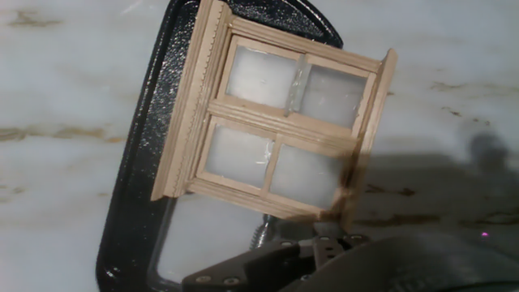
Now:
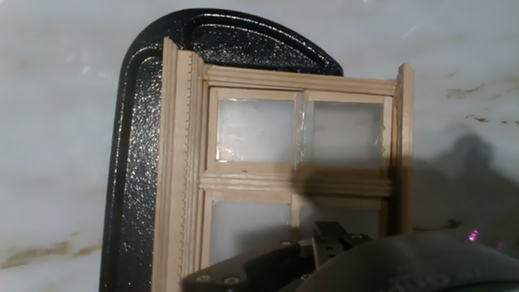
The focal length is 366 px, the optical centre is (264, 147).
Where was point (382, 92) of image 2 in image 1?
[368, 68]
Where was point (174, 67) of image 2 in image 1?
[207, 12]
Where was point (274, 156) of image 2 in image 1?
[271, 101]
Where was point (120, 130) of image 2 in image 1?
[157, 53]
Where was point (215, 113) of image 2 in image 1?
[232, 56]
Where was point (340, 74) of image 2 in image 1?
[340, 46]
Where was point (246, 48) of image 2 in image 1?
[269, 9]
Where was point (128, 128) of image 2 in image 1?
[164, 53]
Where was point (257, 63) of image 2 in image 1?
[275, 24]
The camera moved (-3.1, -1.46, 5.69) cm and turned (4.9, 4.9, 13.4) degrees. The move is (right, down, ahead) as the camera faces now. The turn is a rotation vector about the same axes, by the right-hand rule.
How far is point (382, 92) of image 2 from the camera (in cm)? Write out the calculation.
Match in image 1: (368, 68)
Lens distortion: small
Without the rotation = (368, 68) rotated by (-4.9, -4.9, -13.4) degrees = (317, 84)
Shift in x = 317 - 382 = -65 px
Pixels from centre = 317 - 264 = 53 px
Depth = (focal length * move right - pixels from centre * move ahead) / shift = (366 * (-3.1) - 53 * 5.69) / (-65) = (-1134.6 - 301.57) / (-65) = -1436.17 / (-65) = 22.1 cm
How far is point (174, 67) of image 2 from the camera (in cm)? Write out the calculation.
Match in image 1: (207, 12)
Lens distortion: small
Without the rotation = (207, 12) rotated by (-4.9, -4.9, -13.4) degrees = (150, 64)
Shift in x = 150 - 174 = -24 px
Pixels from centre = 150 - 264 = -114 px
Depth = (focal length * move right - pixels from centre * move ahead) / shift = (366 * (-3.1) - (-114) * 5.69) / (-24) = (-1134.6 - (-648.66)) / (-24) = -485.94 / (-24) = 20.2 cm
